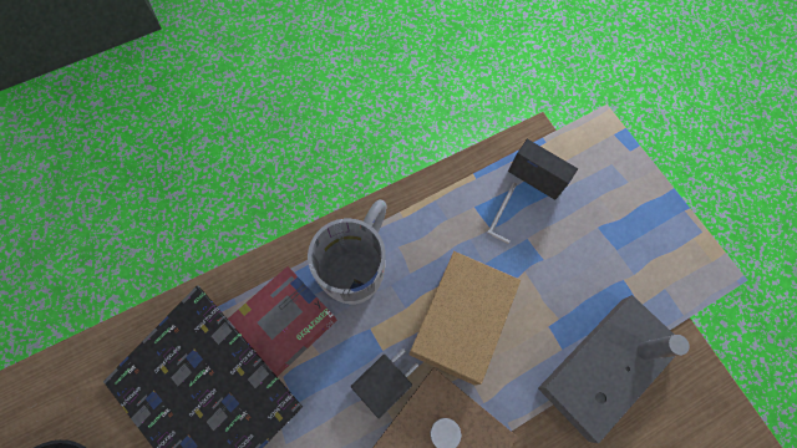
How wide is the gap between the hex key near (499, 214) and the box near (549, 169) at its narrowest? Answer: ~0.8 cm.
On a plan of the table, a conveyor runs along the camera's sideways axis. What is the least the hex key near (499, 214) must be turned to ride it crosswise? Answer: ~26°.
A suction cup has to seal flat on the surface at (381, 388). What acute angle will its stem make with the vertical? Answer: ~0°.
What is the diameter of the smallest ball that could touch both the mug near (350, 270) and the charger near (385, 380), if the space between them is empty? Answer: ~5.6 cm.
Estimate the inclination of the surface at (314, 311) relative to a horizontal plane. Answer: ~0°.
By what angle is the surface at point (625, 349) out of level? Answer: ~0°.
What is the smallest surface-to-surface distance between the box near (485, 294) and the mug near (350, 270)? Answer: ~5.2 cm.
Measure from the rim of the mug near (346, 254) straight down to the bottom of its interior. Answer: ~8.4 cm.
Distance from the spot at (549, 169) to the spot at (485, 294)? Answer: ~15.3 cm.
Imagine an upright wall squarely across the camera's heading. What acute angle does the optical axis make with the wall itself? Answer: ~19°.
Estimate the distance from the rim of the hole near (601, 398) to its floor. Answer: ~0.4 cm.
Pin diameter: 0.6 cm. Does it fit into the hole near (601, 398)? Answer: Yes.
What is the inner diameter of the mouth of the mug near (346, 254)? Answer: ~6.3 cm.
